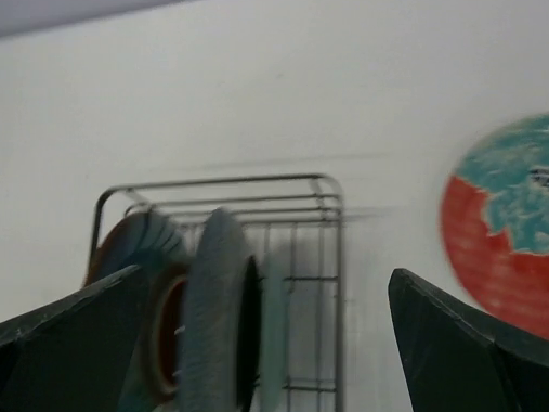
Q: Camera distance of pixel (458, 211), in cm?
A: about 41.4 centimetres
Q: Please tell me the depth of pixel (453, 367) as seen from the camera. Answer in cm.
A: about 9.1 centimetres
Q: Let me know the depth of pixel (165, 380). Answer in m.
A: about 0.343 metres
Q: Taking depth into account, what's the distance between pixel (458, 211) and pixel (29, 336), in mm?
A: about 402 millimetres
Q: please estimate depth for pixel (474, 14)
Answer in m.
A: about 0.482 metres
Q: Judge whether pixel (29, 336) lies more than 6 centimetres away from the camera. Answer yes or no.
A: yes
